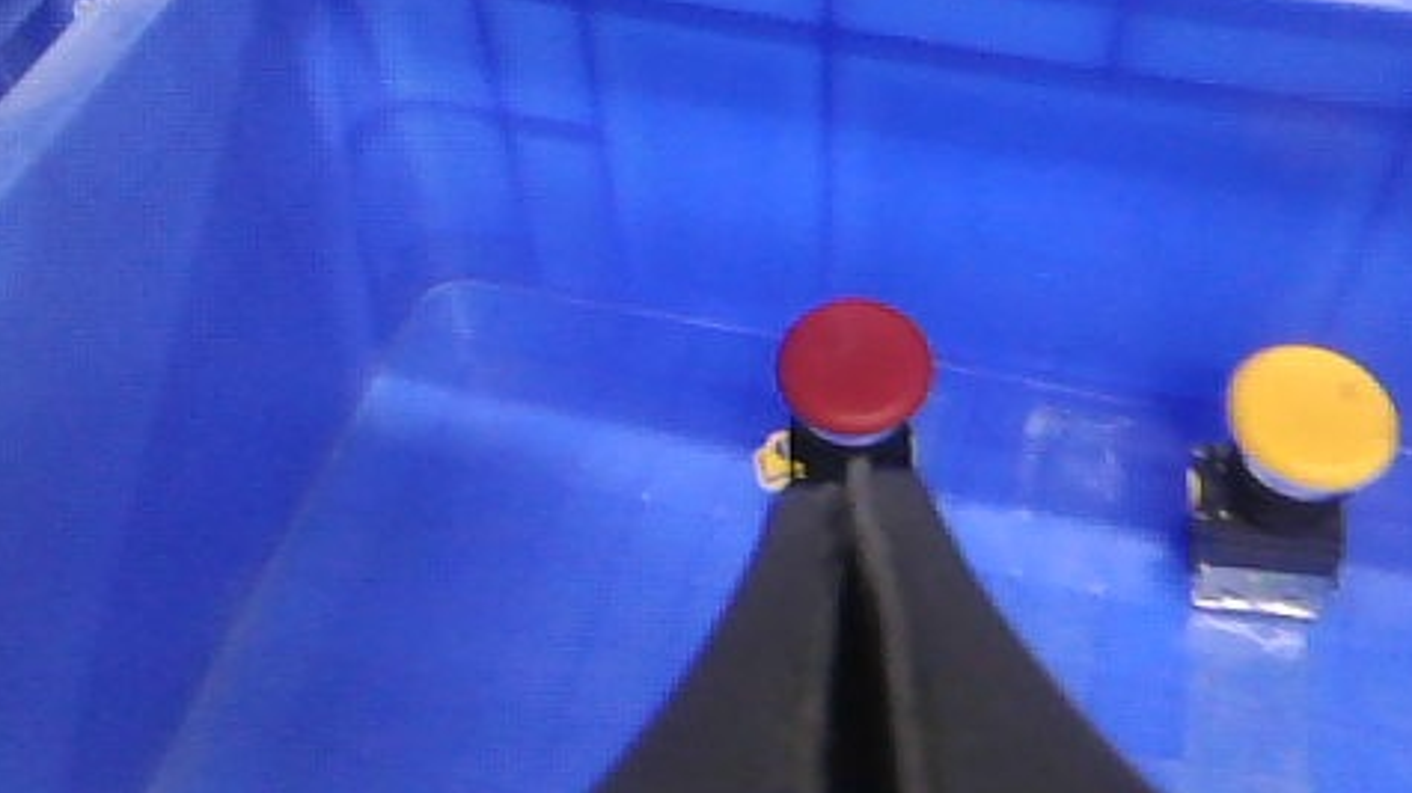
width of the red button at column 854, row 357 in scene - 1.4 in
